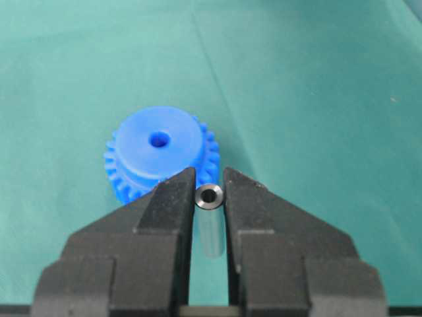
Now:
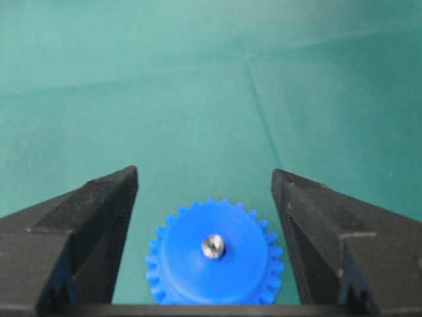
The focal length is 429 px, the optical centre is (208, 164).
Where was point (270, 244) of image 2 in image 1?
[208, 140]
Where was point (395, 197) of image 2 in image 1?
[316, 110]
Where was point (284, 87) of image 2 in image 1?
[225, 30]
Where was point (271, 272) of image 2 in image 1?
[208, 160]
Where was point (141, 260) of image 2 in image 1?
[102, 166]
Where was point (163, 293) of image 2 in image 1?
[119, 179]
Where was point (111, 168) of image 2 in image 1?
[75, 98]
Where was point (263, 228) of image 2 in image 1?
[202, 128]
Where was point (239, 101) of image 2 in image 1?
[186, 42]
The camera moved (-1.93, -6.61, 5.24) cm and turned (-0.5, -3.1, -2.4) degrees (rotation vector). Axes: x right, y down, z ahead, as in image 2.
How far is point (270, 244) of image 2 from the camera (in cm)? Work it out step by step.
Match in image 1: (208, 140)
Lens distortion: small
Corrected for the turn = (208, 140) rotated by (0.5, 3.1, 2.4) degrees = (232, 137)
Parallax in y = 137 - 244 = -107 px
Pixels from centre = 137 - 164 = -27 px
Depth = (focal length * move down - pixels from centre * move ahead) / parallax = (429 * (-6.61) - (-27) * 5.24) / (-107) = (-2835.69 - (-141.48)) / (-107) = -2694.21 / (-107) = 25.2 cm
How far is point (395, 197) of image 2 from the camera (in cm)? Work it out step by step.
Match in image 1: (316, 110)
Lens distortion: small
Corrected for the turn = (316, 110) rotated by (0.5, 3.1, 2.4) degrees = (343, 110)
Parallax in y = 110 - 197 = -87 px
Pixels from centre = 110 - 164 = -54 px
Depth = (focal length * move down - pixels from centre * move ahead) / parallax = (429 * (-6.61) - (-54) * 5.24) / (-87) = (-2835.69 - (-282.96)) / (-87) = -2552.73 / (-87) = 29.3 cm
